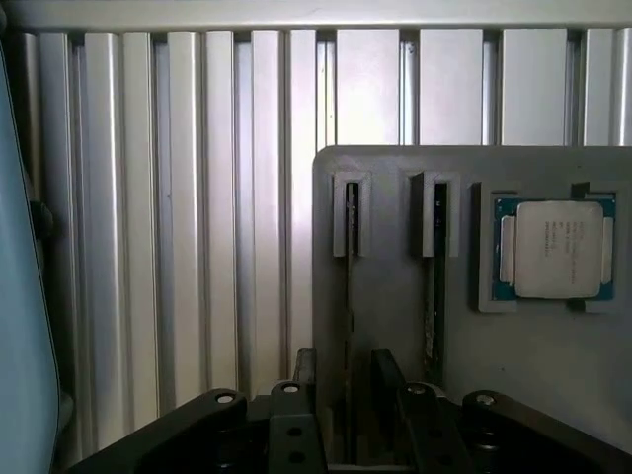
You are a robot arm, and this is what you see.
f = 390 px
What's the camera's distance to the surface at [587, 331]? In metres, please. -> 0.18 meters
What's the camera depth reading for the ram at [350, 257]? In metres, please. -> 0.16 meters
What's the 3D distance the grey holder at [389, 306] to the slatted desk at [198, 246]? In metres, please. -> 0.10 meters
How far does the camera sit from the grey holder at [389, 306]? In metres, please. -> 0.18 meters
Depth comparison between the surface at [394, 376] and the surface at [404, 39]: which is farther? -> the surface at [404, 39]
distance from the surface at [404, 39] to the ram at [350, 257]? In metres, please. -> 0.11 meters
